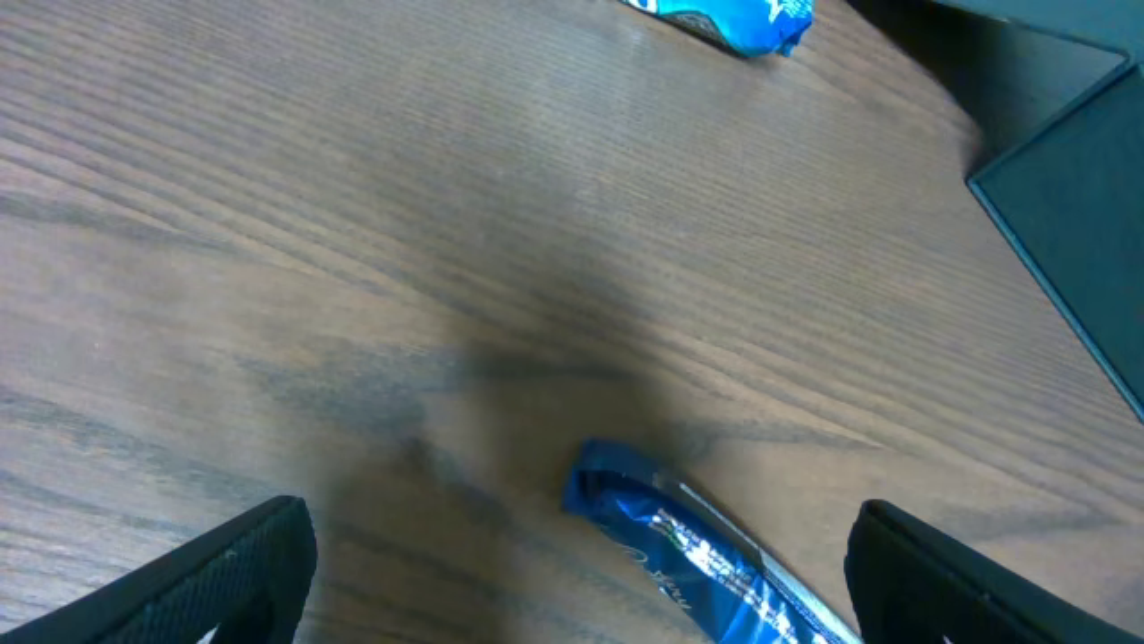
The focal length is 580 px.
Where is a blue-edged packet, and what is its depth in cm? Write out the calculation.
Position in the image: (753, 607)
Edges: (672, 600), (735, 528)
Size in the image = √((735 - 672)² + (600 - 528)²) = 96 px
Actual size ≈ 3.1 cm
Distance = focal length × actual size / size in the image = 580 × 3.1 / 96 = 18.7 cm
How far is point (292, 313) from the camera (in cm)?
19.5
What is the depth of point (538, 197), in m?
0.23
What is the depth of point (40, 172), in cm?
19.3
